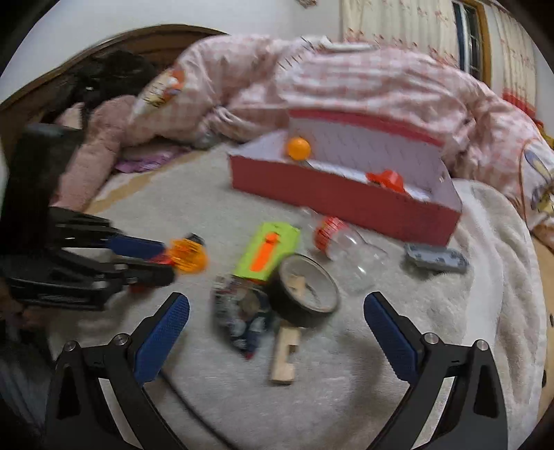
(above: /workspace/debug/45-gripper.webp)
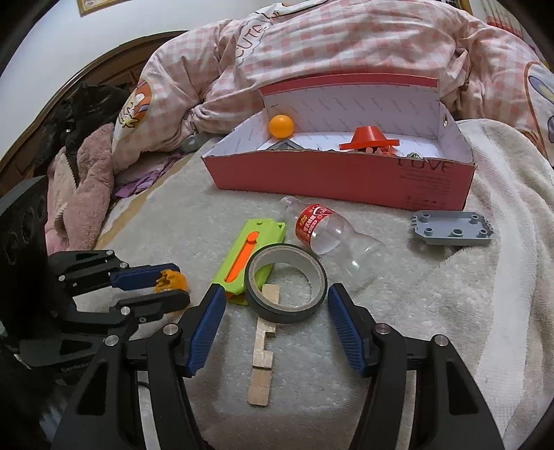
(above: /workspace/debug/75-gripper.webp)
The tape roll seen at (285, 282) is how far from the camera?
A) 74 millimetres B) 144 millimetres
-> B)
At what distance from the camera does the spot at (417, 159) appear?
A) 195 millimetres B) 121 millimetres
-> B)
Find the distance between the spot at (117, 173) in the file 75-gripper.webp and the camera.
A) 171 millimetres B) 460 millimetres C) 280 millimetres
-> B)
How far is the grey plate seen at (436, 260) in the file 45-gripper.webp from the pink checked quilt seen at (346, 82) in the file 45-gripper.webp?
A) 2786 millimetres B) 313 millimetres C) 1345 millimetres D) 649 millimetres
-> B)
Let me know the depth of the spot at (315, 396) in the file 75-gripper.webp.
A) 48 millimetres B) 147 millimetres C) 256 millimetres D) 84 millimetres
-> D)
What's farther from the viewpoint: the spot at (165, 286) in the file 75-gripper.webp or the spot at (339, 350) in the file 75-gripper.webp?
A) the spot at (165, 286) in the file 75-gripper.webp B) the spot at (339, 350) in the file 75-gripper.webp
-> A)
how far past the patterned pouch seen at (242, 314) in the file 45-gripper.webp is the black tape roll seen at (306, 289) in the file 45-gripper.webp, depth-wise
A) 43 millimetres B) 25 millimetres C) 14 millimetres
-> A)
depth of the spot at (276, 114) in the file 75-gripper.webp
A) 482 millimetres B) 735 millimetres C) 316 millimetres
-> C)
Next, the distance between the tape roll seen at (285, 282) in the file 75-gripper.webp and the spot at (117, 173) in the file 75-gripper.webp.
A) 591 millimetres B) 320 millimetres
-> A)
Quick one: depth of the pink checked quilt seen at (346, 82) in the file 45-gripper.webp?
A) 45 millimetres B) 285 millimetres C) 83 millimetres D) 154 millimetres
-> B)
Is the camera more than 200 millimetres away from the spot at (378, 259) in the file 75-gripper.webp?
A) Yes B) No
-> B)
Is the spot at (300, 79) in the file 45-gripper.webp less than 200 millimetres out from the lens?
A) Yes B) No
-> B)
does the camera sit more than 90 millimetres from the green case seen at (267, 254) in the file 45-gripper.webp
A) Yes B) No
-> A)
